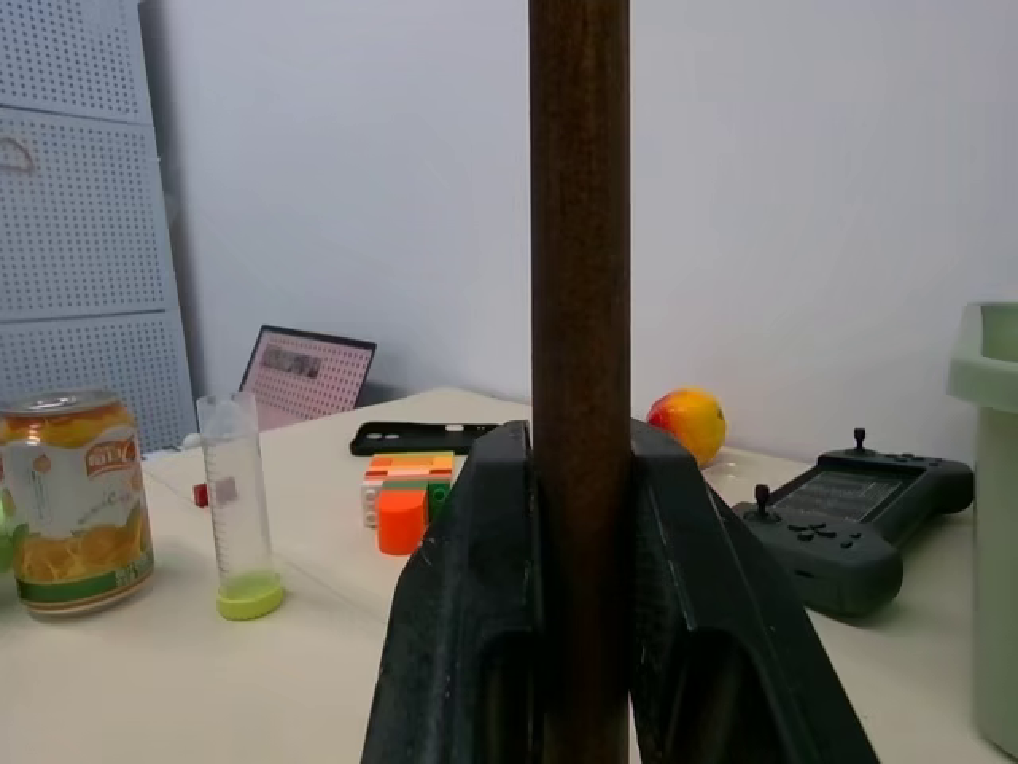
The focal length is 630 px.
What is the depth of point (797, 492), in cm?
41.9
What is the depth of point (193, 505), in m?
0.491
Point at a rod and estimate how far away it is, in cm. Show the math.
Position in the image: (578, 35)
Endpoints: (533, 382), (629, 381)
Apparent size = sqrt((629 - 533)^2 + (382 - 381)^2) = 96 px
True size ≈ 1.1 cm
Distance = focal length * true size / apparent size = 630 * 1.1 / 96 = 7.2 cm
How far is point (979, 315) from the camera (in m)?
0.347
